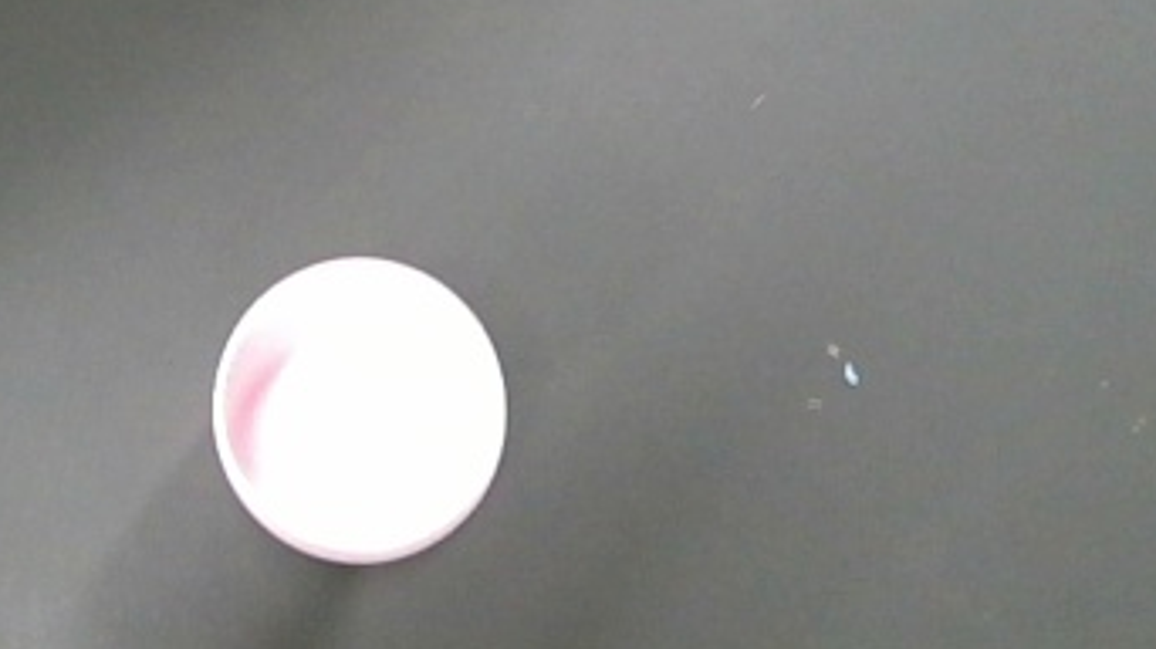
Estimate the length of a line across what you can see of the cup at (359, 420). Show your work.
Real size ≈ 8.1 cm
Opposite edges: (359, 258), (359, 566)
Size in pixels = 566 - 258 = 308 px
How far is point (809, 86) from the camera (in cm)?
48.6
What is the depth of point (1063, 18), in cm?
52.5
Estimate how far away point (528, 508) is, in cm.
43.0
